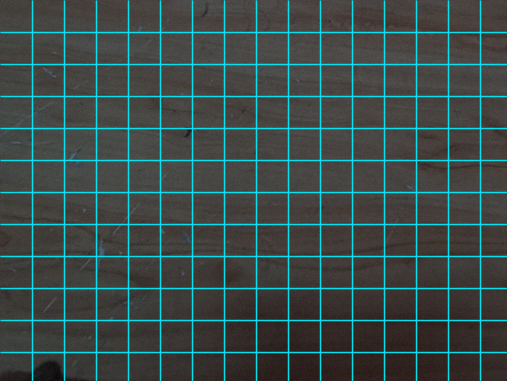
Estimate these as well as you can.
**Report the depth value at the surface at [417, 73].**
235 millimetres.

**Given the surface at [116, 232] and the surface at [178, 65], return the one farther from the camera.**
The surface at [178, 65], I'd say.

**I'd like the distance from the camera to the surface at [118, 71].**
The surface at [118, 71] sits about 233 millimetres away.

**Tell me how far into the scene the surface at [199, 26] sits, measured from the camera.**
About 250 millimetres from the camera.

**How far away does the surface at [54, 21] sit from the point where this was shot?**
250 millimetres.

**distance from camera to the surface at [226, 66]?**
The surface at [226, 66] sits about 236 millimetres away.

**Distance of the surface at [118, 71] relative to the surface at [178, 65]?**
27 millimetres or so.

